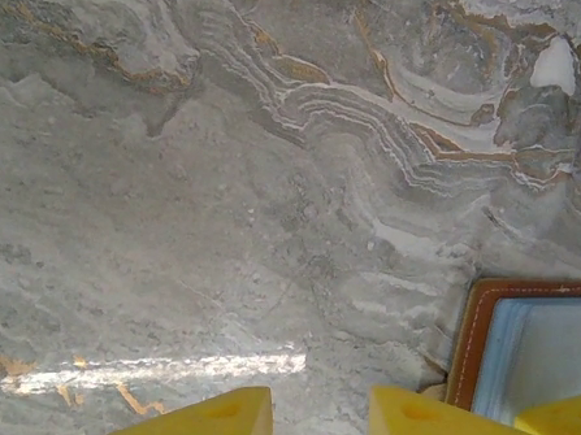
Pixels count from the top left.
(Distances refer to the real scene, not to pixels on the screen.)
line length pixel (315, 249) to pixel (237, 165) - 3.5 centimeters.
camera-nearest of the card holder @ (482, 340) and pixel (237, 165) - Pixel (237, 165).
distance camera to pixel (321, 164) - 14.7 centimeters.
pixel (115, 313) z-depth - 13.5 centimeters.
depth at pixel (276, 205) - 14.5 centimeters.
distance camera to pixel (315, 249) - 15.3 centimeters.
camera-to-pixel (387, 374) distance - 17.5 centimeters.
